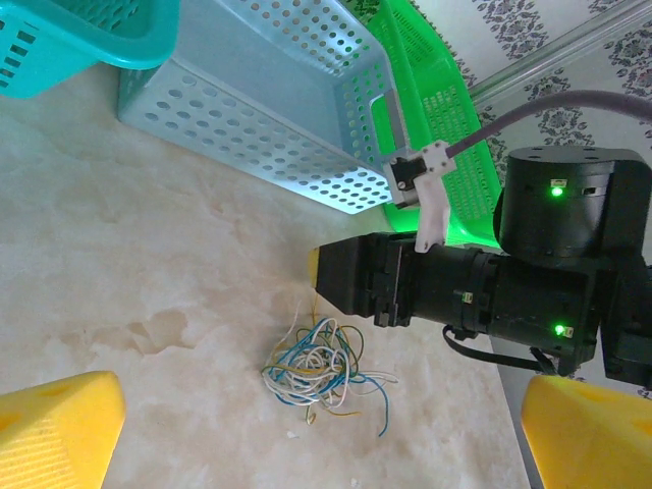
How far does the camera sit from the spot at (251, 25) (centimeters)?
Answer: 42.7
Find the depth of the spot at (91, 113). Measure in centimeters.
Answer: 26.3
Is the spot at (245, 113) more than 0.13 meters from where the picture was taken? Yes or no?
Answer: Yes.
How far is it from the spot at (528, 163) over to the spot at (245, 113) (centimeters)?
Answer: 18.0
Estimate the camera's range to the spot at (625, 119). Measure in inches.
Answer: 26.0
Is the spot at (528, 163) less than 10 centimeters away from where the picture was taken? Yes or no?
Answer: No.
